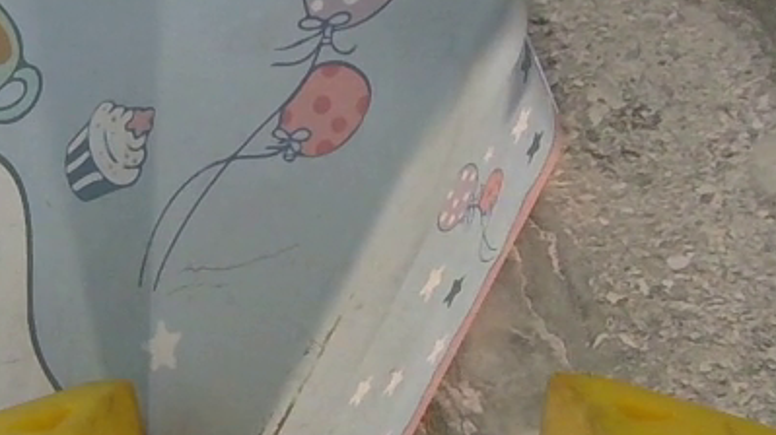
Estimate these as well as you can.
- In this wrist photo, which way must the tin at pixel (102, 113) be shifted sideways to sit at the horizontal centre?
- Right
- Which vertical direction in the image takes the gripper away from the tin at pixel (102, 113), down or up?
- Down
